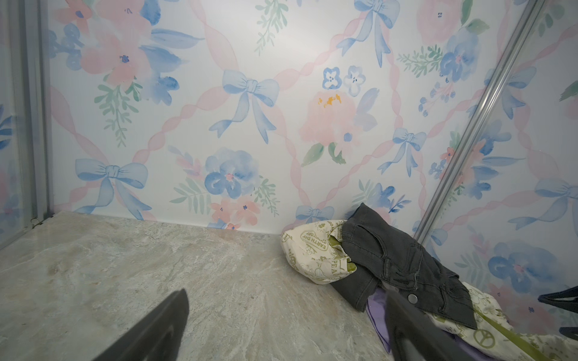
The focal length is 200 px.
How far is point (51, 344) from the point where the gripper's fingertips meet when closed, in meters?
0.346

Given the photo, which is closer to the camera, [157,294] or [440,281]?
[157,294]

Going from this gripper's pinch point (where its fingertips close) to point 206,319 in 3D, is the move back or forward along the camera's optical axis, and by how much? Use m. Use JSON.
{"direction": "forward", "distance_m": 0.235}

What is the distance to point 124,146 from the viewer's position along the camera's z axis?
474 mm

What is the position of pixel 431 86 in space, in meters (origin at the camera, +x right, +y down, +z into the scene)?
(0.478, -0.301, 0.657)

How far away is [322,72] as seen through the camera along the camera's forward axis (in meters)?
0.553

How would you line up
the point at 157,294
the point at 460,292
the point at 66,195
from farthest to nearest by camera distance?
1. the point at 66,195
2. the point at 460,292
3. the point at 157,294

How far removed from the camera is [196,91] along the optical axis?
1.579ft

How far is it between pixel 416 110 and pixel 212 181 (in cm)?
68.5

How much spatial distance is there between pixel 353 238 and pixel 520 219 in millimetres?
535

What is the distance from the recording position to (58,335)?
0.254 meters

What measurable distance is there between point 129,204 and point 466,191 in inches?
42.86

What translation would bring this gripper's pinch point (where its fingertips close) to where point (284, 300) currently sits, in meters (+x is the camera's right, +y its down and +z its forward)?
(0.002, 0.169, 0.316)

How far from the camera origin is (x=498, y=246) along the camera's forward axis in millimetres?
640

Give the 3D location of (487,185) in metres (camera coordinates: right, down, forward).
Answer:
(0.693, -0.001, 0.689)

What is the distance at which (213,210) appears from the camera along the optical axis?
0.582m

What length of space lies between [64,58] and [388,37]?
30.10 inches

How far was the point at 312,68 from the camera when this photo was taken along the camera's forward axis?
543 mm

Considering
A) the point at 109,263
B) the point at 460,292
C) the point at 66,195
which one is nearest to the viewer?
the point at 109,263

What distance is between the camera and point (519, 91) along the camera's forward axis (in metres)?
0.653

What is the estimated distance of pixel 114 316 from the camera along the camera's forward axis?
0.294m

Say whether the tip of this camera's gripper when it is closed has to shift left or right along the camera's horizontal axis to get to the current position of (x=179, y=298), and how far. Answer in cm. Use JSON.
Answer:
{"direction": "left", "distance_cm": 4.5}

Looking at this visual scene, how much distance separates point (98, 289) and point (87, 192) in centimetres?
27.3

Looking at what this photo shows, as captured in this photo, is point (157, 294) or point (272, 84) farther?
point (272, 84)

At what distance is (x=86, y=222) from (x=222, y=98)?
1.310 feet

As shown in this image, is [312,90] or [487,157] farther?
[487,157]

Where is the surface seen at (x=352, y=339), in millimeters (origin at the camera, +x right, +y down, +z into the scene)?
(126, 268, 375)
